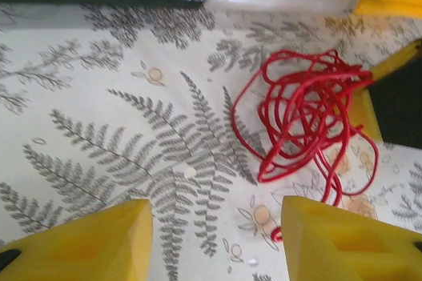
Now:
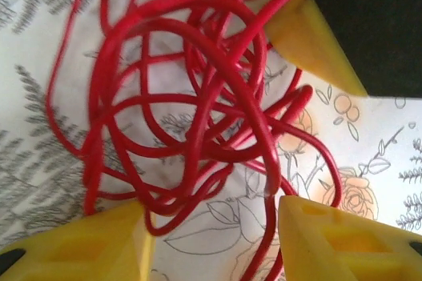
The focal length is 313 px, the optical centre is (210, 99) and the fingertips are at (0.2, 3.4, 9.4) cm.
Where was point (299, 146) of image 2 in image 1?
[340, 172]
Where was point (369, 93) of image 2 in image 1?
[383, 139]
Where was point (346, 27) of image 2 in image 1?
[379, 105]
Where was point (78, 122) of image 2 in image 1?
[243, 120]
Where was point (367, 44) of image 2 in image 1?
[387, 114]
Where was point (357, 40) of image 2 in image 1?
[384, 113]
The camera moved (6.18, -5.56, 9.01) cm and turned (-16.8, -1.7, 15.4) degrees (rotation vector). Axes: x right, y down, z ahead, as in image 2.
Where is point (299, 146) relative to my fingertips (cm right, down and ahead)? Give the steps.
In image 1: (340, 172)
Lens distortion: small
Corrected for the turn = (340, 172) rotated by (16.8, 1.7, -15.4) degrees = (352, 42)
Parallax in y = 42 - 146 = -104 px
Pixels from centre = 42 - 99 = -57 px
Depth = (focal length * move down - pixels from centre * move ahead) / parallax = (313 * (-5.56) - (-57) * 9.01) / (-104) = (-1740.28 - (-513.57)) / (-104) = -1226.71 / (-104) = 11.8 cm
Right of the camera = (x - centre x) * depth / focal length = (299 - 210) * 11.8 / 313 = 3.4 cm
Down from the camera = (y - centre y) * depth / focal length = (146 - 99) * 11.8 / 313 = 1.8 cm
Offset = (right, down, depth) - fingertips = (3.4, 1.8, 11.8) - (0.2, 3.4, 9.4) = (3.2, -1.6, 2.4) cm
Would closing now pinch that exact spot? no
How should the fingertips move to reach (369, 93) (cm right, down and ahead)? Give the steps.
In image 1: (383, 139)
Lens distortion: small
Corrected for the turn = (383, 139) rotated by (16.8, 1.7, -15.4) degrees = (392, -4)
Parallax in y = -4 - 93 = -97 px
Pixels from centre = -4 - 99 = -103 px
Depth = (focal length * move down - pixels from centre * move ahead) / parallax = (313 * (-5.56) - (-103) * 9.01) / (-97) = (-1740.28 - (-928.03)) / (-97) = -812.25 / (-97) = 8.4 cm
Right of the camera = (x - centre x) * depth / focal length = (369 - 210) * 8.4 / 313 = 4.3 cm
Down from the camera = (y - centre y) * depth / focal length = (93 - 99) * 8.4 / 313 = -0.2 cm
Offset = (right, down, depth) - fingertips = (4.3, -0.2, 8.4) - (0.2, 3.4, 9.4) = (4.1, -3.6, -1.0) cm
Would closing now pinch that exact spot? no
